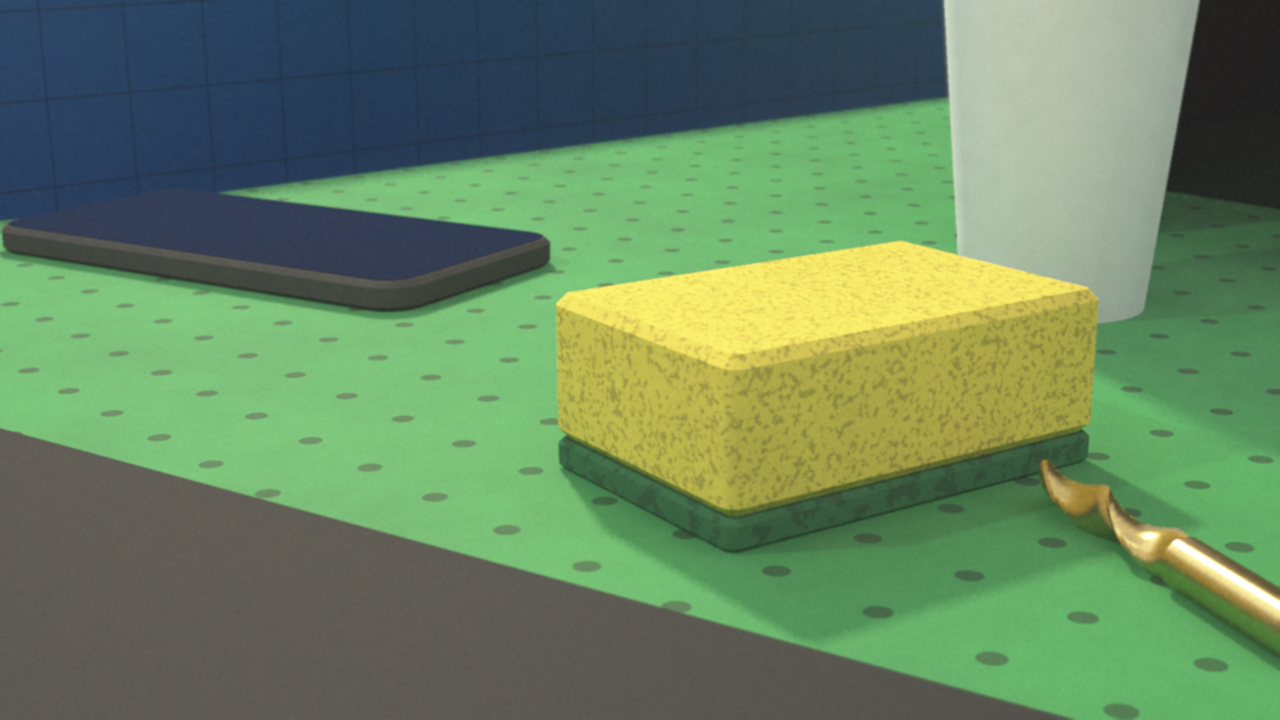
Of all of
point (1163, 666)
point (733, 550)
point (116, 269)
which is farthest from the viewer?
point (116, 269)

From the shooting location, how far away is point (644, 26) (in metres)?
0.868

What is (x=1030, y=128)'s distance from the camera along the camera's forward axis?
16.49 inches

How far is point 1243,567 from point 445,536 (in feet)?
0.418

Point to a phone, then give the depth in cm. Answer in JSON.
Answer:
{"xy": [282, 248], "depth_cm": 48.4}

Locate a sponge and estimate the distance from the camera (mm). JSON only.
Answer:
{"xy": [821, 388], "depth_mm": 290}

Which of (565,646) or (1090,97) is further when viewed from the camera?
(1090,97)

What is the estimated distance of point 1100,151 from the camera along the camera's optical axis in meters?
0.418

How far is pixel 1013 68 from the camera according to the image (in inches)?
16.40

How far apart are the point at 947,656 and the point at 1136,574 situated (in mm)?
46

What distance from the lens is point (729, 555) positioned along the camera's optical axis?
28.9 centimetres

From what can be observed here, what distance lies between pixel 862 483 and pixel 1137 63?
0.532ft

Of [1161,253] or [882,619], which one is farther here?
[1161,253]

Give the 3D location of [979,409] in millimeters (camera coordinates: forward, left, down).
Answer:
(313, -60, 9)

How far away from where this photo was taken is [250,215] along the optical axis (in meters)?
0.530

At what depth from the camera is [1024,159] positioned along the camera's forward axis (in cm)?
42.2

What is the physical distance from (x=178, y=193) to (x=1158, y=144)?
30.8cm

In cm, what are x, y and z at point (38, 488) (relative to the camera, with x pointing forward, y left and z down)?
(28.6, 9.8, 2.1)

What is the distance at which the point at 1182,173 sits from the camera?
605mm
